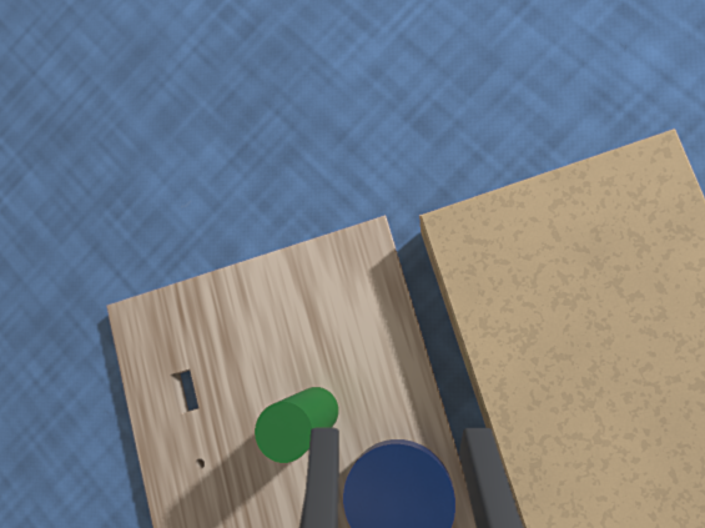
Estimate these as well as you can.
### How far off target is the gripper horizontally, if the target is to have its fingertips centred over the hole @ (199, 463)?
9.8cm.

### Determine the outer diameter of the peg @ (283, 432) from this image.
1.9cm.

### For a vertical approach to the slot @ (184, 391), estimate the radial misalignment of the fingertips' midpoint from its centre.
10.1cm.

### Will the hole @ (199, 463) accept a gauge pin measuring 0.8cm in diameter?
No.

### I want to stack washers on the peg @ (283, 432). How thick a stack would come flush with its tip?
4.6cm.

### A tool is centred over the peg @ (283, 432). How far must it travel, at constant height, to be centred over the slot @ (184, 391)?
6.0cm.

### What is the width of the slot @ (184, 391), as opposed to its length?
1.0cm.

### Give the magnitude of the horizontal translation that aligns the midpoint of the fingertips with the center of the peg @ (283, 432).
4.2cm.

